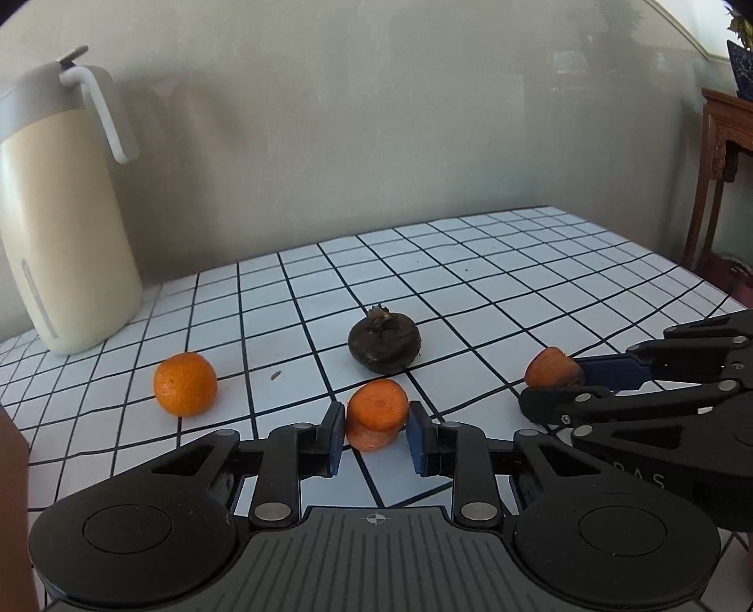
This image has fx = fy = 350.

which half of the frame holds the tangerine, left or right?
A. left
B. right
A.
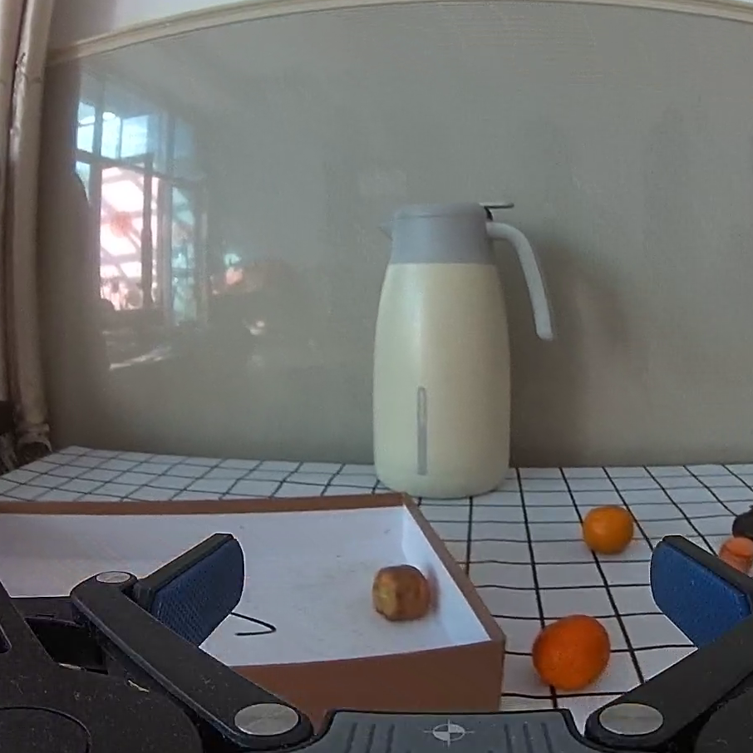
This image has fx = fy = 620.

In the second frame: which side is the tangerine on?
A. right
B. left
A.
